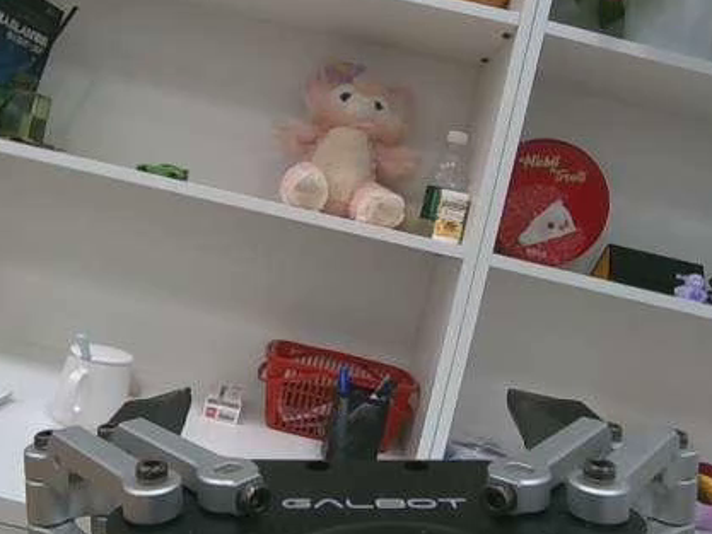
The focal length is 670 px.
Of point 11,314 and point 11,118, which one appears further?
point 11,314

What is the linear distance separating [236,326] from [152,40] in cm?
53.9

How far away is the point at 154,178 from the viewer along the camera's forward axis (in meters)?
0.941

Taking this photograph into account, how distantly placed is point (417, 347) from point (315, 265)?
233mm

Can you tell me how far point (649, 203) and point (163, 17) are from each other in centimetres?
93.9

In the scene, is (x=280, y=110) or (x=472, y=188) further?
(x=280, y=110)

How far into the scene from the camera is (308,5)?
3.468 feet

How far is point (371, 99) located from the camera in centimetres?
108.5

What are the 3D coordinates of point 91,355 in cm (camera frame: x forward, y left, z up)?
(84.5, 34.2, -11.5)

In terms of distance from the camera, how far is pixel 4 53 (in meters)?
1.050

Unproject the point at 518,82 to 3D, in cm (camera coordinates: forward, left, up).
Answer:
(96.6, -23.2, 26.6)

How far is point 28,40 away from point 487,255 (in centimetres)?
84.8

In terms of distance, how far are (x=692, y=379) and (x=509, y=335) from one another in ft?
1.131

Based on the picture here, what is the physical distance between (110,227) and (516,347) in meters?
0.768

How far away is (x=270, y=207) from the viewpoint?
95.2cm

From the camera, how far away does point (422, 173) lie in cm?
119.6

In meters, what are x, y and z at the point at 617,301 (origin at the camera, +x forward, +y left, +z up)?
(1.236, -0.472, -0.061)

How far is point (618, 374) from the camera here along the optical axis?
4.083ft

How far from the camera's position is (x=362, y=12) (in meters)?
1.036

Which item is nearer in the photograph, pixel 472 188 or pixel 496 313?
pixel 472 188

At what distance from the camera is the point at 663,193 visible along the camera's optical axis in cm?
123.0
